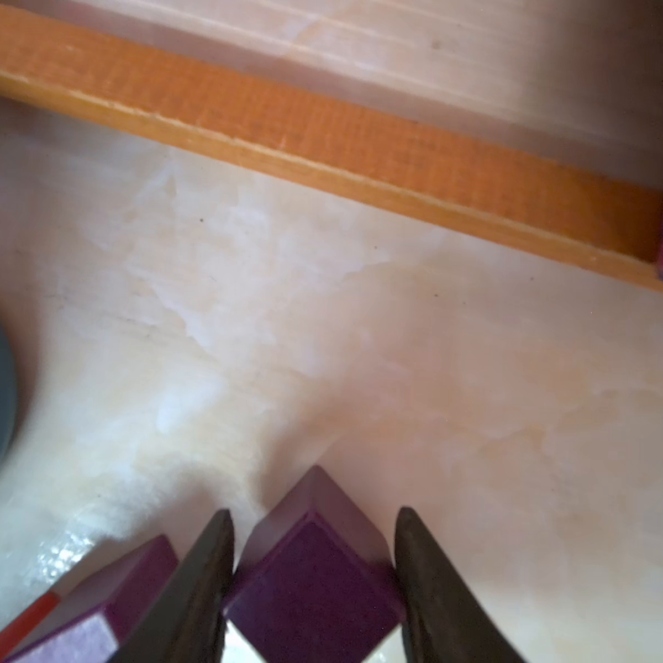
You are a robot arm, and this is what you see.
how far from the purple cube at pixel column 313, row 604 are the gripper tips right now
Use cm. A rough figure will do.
That's about 2 cm.
